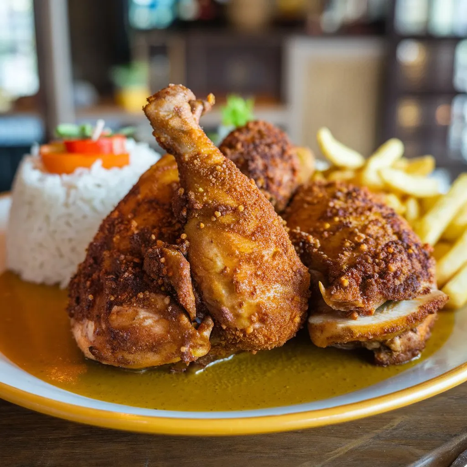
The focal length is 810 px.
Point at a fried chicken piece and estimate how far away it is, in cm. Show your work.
Position in the image: (230, 234)
Endpoints: (166, 89), (278, 345)
Span in pixels = sqrt((278 - 166)^2 + (345 - 89)^2) = 279 px
Actual span: about 11.8 cm
Distance from the camera = focal length * actual span / span in pixels = 810 * 11.8 / 279 = 34.3 cm
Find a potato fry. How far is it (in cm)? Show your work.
Position in the image: (409, 183)
Endpoints: (380, 174), (439, 191)
Span in pixels = sqrt((439 - 380)^2 + (191 - 174)^2) = 61 px
Actual span: about 3.4 cm
Distance from the camera = focal length * actual span / span in pixels = 810 * 3.4 / 61 = 45.1 cm
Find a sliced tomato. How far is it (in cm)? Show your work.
Position in the image: (77, 160)
Endpoints: (41, 158), (129, 161)
Span in pixels = sqrt((129 - 41)^2 + (161 - 158)^2) = 88 px
Actual span: about 5.1 cm
Distance from the camera = focal length * actual span / span in pixels = 810 * 5.1 / 88 = 46.9 cm
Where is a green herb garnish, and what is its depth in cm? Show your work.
Position in the image: (86, 131)
Endpoints: (55, 131), (134, 132)
Span in pixels = sqrt((134 - 55)^2 + (132 - 131)^2) = 79 px
Actual span: about 4.8 cm
Distance from the camera = focal length * actual span / span in pixels = 810 * 4.8 / 79 = 49.2 cm
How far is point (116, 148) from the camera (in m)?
0.486
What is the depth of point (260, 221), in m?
0.345
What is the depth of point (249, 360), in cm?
36.5
